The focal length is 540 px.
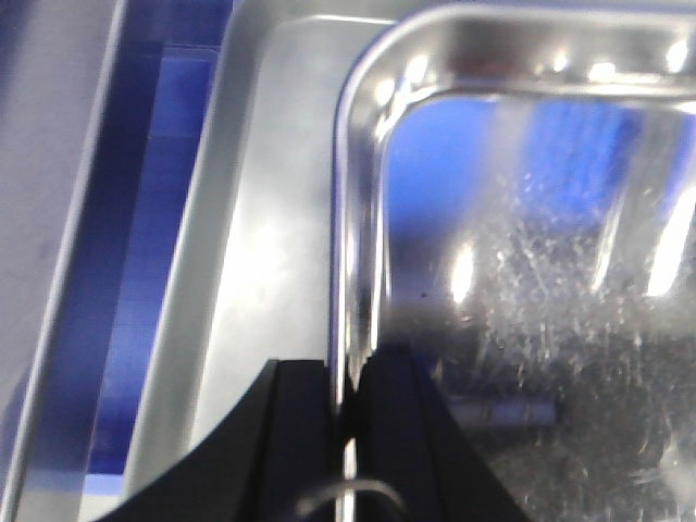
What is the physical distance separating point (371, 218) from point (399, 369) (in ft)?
0.197

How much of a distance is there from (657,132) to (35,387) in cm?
18.4

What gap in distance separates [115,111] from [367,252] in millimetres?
91

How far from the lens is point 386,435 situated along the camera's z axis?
0.273 feet

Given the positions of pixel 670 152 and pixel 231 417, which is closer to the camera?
pixel 231 417

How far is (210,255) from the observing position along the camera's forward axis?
172 mm

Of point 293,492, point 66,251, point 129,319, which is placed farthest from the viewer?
point 129,319

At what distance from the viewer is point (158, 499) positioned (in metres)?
0.067

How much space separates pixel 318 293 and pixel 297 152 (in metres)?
0.051

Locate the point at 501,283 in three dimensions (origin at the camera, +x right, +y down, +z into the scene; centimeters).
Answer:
(4.7, 1.3, 15.3)

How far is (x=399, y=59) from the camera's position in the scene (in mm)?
152

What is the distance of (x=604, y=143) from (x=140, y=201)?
157 mm

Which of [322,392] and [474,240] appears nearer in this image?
[322,392]

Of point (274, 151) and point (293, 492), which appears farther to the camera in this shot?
point (274, 151)

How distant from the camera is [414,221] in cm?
15.5

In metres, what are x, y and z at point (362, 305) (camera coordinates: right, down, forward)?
(0.007, 0.019, 0.147)

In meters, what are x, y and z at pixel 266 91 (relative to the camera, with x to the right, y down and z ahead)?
(-0.026, -0.055, 0.203)

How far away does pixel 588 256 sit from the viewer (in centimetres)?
15.6

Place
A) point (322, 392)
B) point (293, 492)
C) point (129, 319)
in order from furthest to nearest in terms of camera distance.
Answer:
1. point (129, 319)
2. point (322, 392)
3. point (293, 492)

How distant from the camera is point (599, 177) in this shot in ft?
0.523

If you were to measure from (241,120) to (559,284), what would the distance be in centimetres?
11.8

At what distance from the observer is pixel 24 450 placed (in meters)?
0.125

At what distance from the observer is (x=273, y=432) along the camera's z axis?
8.7 centimetres
